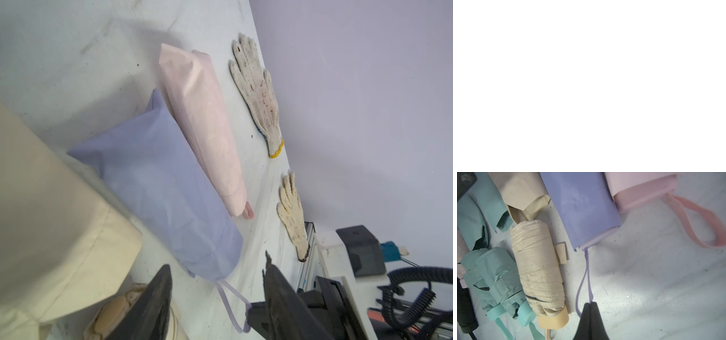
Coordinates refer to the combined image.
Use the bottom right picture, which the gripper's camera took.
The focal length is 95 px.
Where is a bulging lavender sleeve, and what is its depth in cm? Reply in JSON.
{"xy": [581, 205], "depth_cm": 9.8}
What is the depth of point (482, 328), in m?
0.319
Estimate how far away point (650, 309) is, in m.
0.117
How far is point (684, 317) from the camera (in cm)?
10.4
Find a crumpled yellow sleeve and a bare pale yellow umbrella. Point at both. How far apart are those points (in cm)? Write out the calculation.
Crumpled yellow sleeve: pixel (522, 189), depth ~ 13.9 cm
Bare pale yellow umbrella: pixel (538, 273), depth ~ 13.0 cm
Gap in the image plane ~ 11.8 cm
Depth gap = 13.9 - 13.0 = 0.9 cm
Distance = sqrt(gap in the image plane**2 + depth gap**2) = sqrt(11.8**2 + 0.9**2) = 11.8 cm
